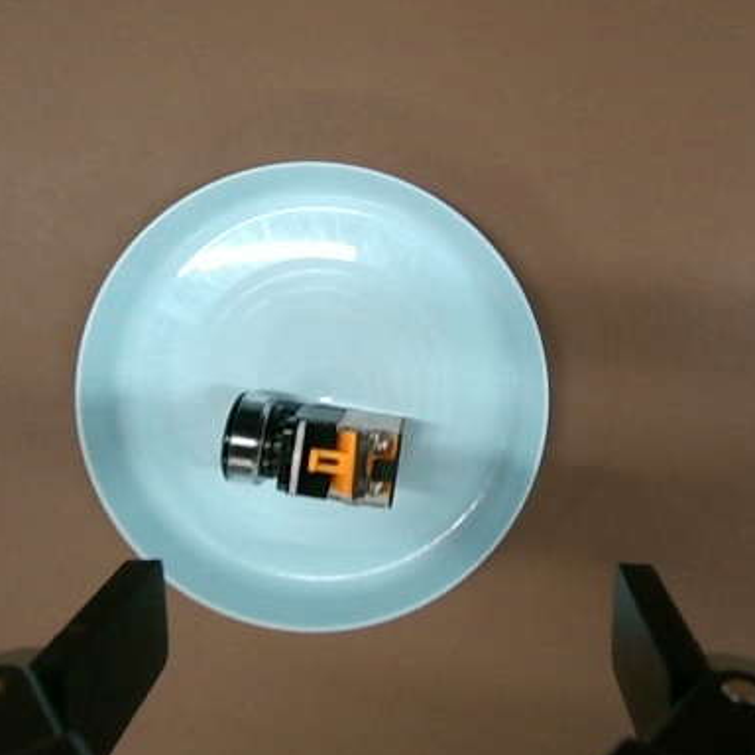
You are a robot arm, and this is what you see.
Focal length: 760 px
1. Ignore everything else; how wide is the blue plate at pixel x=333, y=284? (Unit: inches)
I'd estimate 7.3 inches.
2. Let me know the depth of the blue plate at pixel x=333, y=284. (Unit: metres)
I'd say 0.310 metres.
